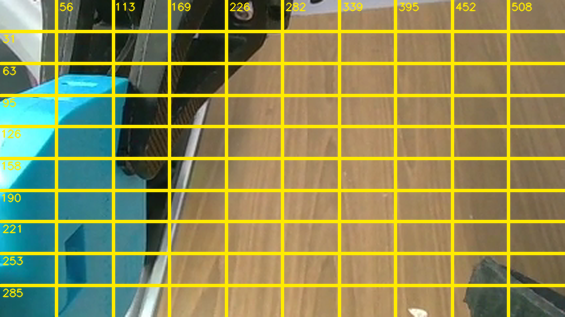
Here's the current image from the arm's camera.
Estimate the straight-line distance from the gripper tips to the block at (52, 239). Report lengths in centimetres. 3.4
